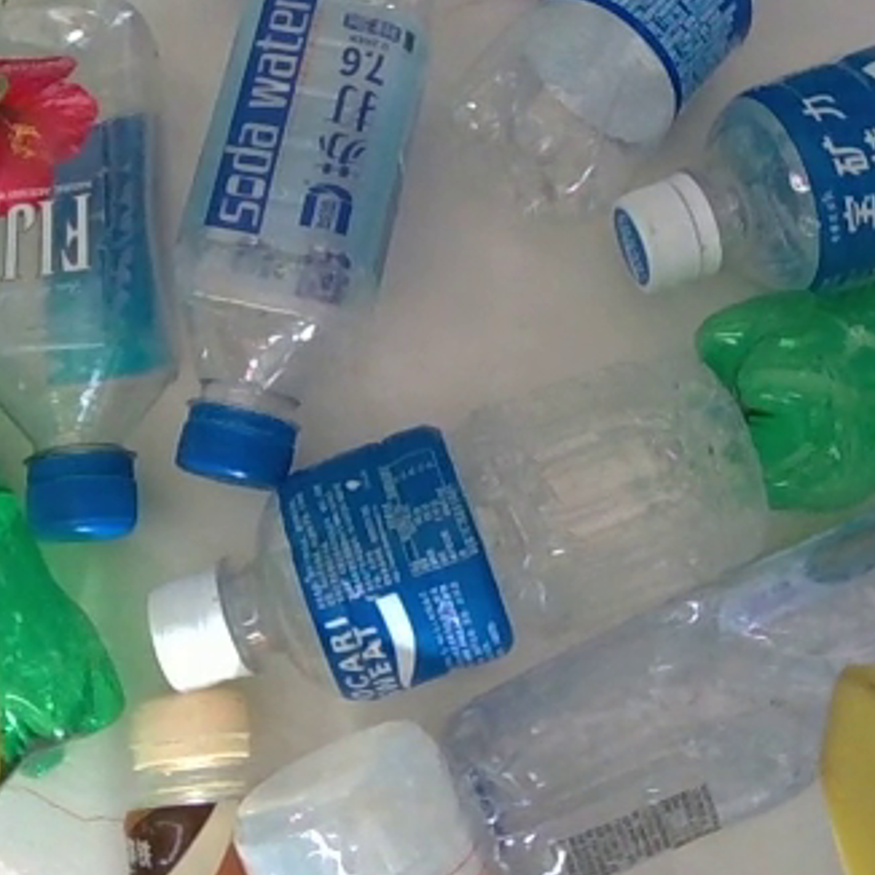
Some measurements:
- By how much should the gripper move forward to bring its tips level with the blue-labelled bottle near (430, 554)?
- 13.7 cm
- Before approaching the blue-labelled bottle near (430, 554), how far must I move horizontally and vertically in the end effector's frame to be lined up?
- 0.5 cm to the right, 9.1 cm down
